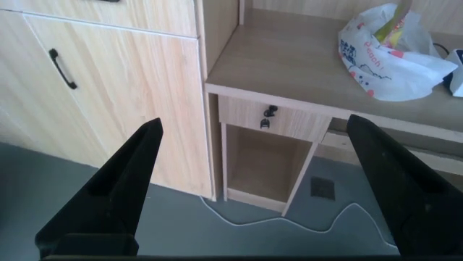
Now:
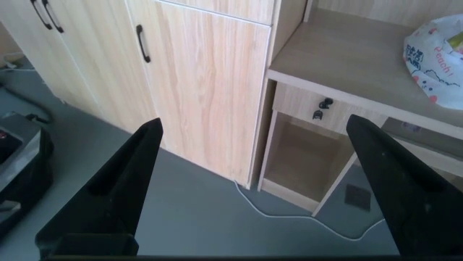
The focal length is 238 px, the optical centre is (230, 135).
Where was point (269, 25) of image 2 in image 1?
[195, 37]
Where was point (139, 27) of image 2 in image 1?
[52, 51]
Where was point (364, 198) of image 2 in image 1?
[328, 187]
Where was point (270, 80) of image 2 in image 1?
[210, 94]
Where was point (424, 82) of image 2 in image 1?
[360, 77]
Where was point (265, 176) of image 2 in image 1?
[228, 186]
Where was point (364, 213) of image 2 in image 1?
[330, 203]
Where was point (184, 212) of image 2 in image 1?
[149, 239]
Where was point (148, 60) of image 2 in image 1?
[74, 86]
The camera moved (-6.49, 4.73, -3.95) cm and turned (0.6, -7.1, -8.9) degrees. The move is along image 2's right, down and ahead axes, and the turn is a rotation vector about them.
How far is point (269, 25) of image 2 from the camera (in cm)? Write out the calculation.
Same point in image 1: (195, 37)
Lens distortion: small
Without the rotation = (195, 37) rotated by (-0.6, 7.1, 8.9) degrees = (240, 39)
Disparity in x = 240 - 269 = -29 px
Pixels from centre = 240 - 230 = 10 px
Depth = (focal length · move right - pixels from centre · move ahead) / disparity = (238 · (-6.49) - 10 · (-3.95)) / (-29) = (-1544.62 - (-39.5)) / (-29) = -1505.12 / (-29) = 51.9 cm
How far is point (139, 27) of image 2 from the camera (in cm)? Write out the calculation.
Same point in image 1: (52, 51)
Lens distortion: small
Without the rotation = (52, 51) rotated by (-0.6, 7.1, 8.9) degrees = (108, 38)
Disparity in x = 108 - 139 = -31 px
Pixels from centre = 108 - 230 = -122 px
Depth = (focal length · move right - pixels from centre · move ahead) / disparity = (238 · (-6.49) - (-122) · (-3.95)) / (-31) = (-1544.62 - 481.9) / (-31) = -2026.52 / (-31) = 65.4 cm
